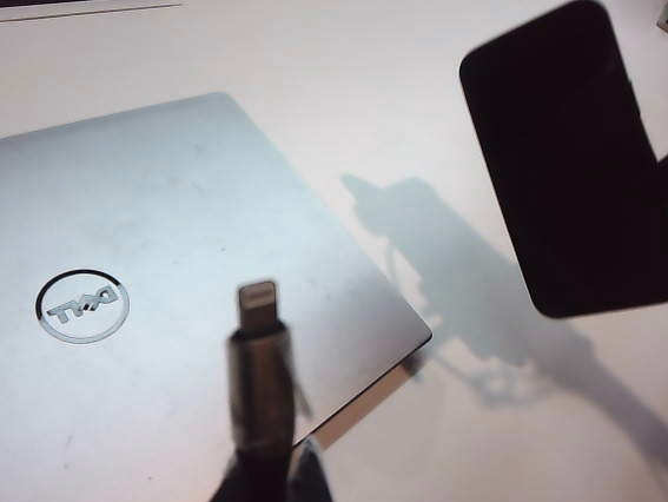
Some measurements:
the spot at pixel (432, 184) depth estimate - 44.7 cm
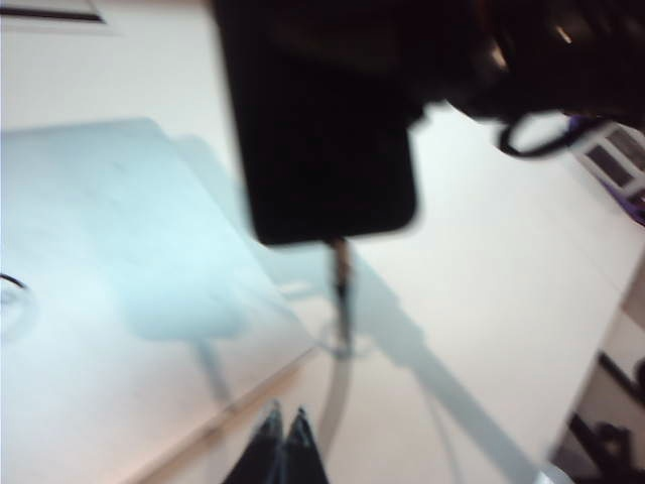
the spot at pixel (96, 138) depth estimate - 33.6 cm
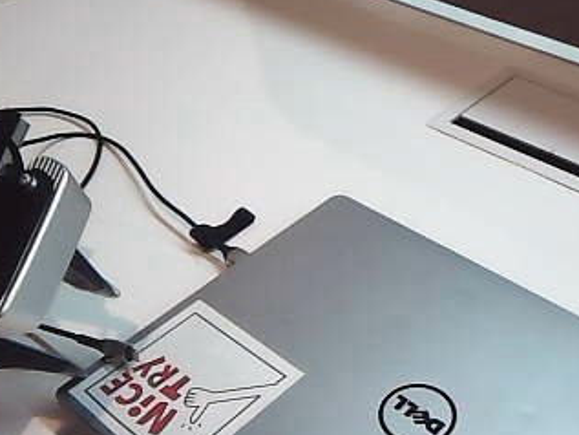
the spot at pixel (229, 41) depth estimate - 80.5 cm
